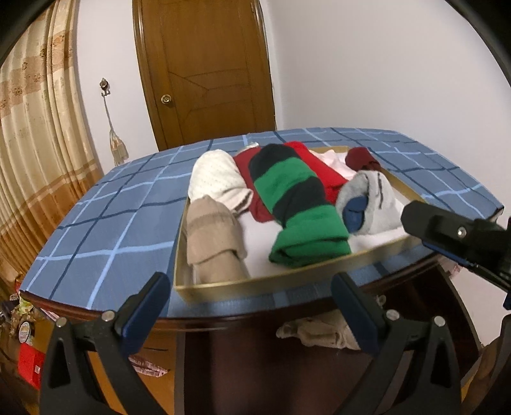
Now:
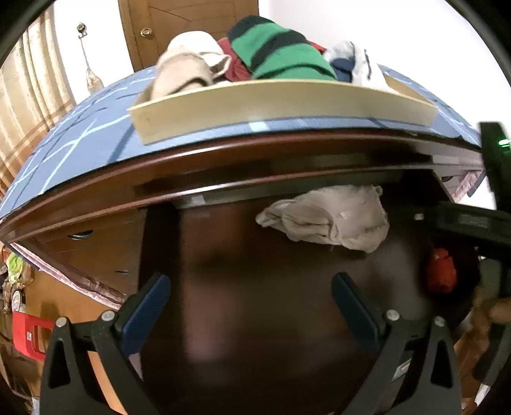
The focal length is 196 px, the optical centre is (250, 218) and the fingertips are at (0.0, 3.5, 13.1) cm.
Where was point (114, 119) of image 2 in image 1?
[147, 243]
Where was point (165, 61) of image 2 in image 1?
[197, 219]
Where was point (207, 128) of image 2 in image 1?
[239, 298]
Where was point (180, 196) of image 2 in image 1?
[214, 328]
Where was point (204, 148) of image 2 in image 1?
[237, 317]
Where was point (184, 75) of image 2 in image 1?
[216, 245]
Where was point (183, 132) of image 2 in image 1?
[220, 300]
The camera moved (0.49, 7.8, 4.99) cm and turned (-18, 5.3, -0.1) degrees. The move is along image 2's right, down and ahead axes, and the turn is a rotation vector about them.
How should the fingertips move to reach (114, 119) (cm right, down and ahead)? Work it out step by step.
Match in image 1: (147, 243)
Lens distortion: too large to triangulate
Estimated depth ~ 16.6 cm
Right of the camera ~ -15.9 cm
Down from the camera ~ -11.6 cm
From the fingertips = (right, down, depth) - fingertips = (-15.9, -11.6, 16.6) - (0.0, 3.5, 13.1) = (-15.9, -15.1, 3.5) cm
Is that point where the fingertips would close? no
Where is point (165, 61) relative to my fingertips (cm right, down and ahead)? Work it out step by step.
Match in image 1: (197, 219)
Lens distortion: too large to triangulate
Estimated depth ~ 11.2 cm
Right of the camera ~ -7.0 cm
Down from the camera ~ -13.1 cm
From the fingertips = (right, down, depth) - fingertips = (-7.0, -13.1, 11.2) - (0.0, 3.5, 13.1) = (-7.0, -16.6, -1.9) cm
Is that point where the fingertips would close? no
